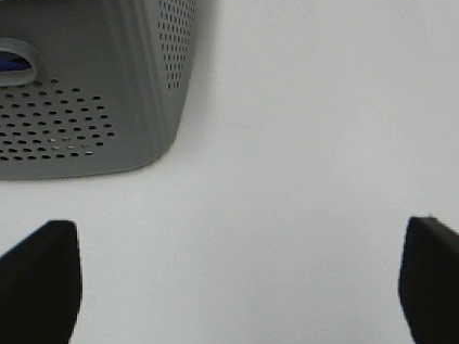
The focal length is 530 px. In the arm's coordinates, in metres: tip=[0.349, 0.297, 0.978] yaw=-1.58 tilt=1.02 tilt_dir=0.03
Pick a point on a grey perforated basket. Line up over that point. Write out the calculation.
Grey perforated basket: at (58, 118)
Where the gripper would land: below the picture
Offset right in the picture: about -0.127 m
Offset up in the picture: about 0.171 m
Picture right, in the arm's axes = (cos(yaw), sin(yaw)) = (cos(-1.58), sin(-1.58)) = (-0.009, -1.000)
Picture up, in the arm's axes = (-sin(yaw), cos(yaw)) = (1.000, -0.009)
Move = offset right * picture right + offset up * picture up = -0.127 * (-0.009, -1.000) + 0.171 * (1.000, -0.009) = (0.172, 0.125) m
New position = tip + move = (0.349, 0.297) + (0.172, 0.125) = (0.521, 0.422) m
Distance to move = sqrt(0.172^2 + 0.125^2) = 0.213 m
Lined up before the move (within 0.02 m)? 0.213 >= 0.02, so no
